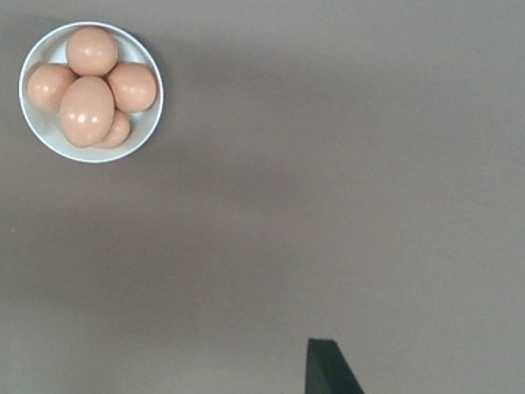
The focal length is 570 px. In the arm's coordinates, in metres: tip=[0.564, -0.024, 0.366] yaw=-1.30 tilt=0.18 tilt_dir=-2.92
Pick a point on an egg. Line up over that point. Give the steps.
Egg: pixel (87, 106)
Going straight down, the gripper lands at: (169, 93)
Error right in the picture ≈ -0.062 m
Error up in the picture ≈ 0.005 m, ignoring height (the point only appears below the landing spot because of the viewpoint)
Picture right, in the arm's axes = (cos(yaw), sin(yaw)) = (cos(-1.30), sin(-1.30)) = (0.267, -0.964)
Picture up, in the arm's axes = (-sin(yaw), cos(yaw)) = (0.964, 0.267)
Move = error right × picture right + error up × picture up = -0.062 × (0.267, -0.964) + 0.005 × (0.964, 0.267) = (-0.012, 0.061) m
New position = tip + move = (0.564, -0.024) + (-0.012, 0.061) = (0.552, 0.037) m
Distance to move = √((-0.012)² + 0.061²) = 0.062 m
Lined up to begin with (within 0.02 m)? 0.062 ≥ 0.02, so no
